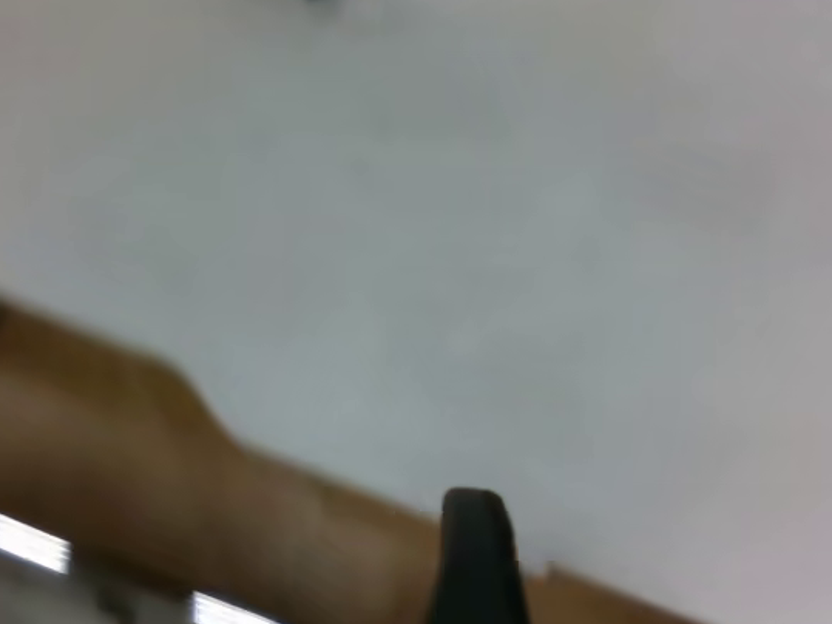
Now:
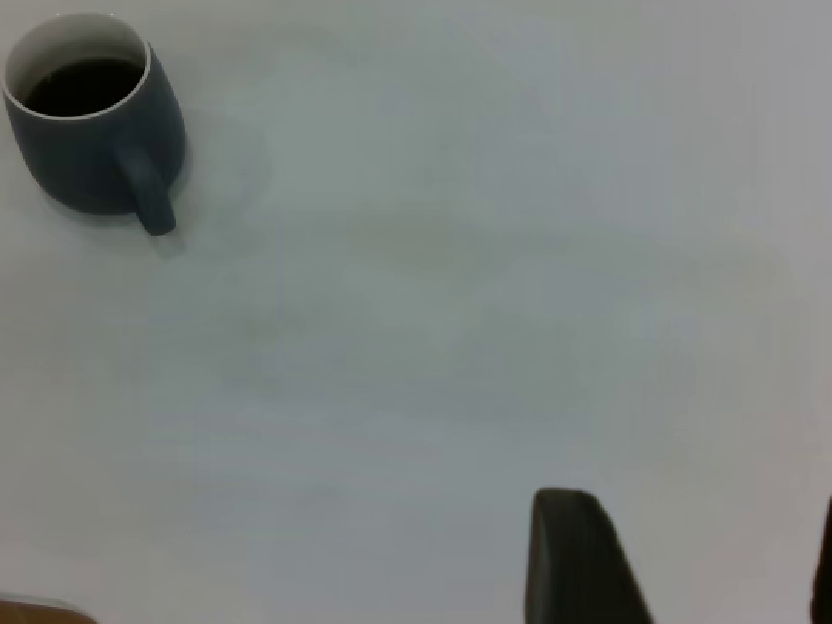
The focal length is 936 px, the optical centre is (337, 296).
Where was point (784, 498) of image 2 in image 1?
out of view
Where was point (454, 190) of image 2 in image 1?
[651, 30]
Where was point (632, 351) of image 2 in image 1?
[789, 255]
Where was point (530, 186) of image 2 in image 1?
[737, 42]
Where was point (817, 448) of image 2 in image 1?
out of view
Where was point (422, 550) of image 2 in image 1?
[516, 405]
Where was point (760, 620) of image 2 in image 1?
[827, 549]
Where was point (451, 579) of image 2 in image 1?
[537, 439]
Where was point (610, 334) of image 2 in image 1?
[772, 231]
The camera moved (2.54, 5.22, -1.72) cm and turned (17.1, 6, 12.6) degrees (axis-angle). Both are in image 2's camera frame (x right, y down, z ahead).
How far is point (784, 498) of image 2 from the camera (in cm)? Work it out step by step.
Match in image 1: out of view, so can't triangulate
Depth ~ 48.4 cm
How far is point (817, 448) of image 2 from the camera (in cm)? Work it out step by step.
Match in image 1: out of view, so can't triangulate
Depth ~ 49.7 cm
